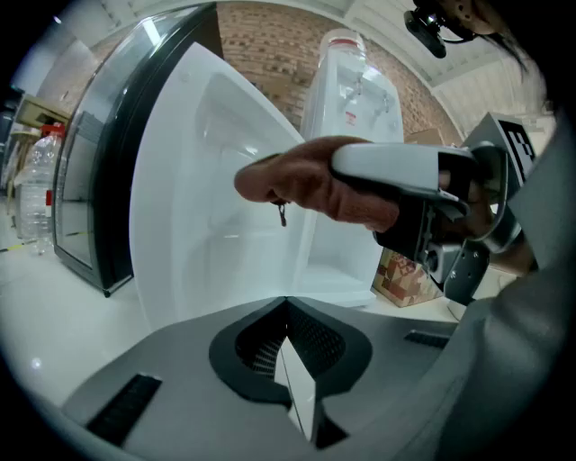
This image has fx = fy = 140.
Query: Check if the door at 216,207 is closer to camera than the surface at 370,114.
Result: yes
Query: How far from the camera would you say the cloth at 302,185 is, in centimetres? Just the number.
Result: 10.0
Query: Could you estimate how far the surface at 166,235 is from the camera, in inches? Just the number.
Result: 3.4
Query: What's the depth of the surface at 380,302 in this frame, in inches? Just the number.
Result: 16.7
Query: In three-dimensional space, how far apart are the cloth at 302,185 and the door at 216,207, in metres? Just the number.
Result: 0.112
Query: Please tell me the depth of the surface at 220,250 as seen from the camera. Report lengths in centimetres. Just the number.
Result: 17.0
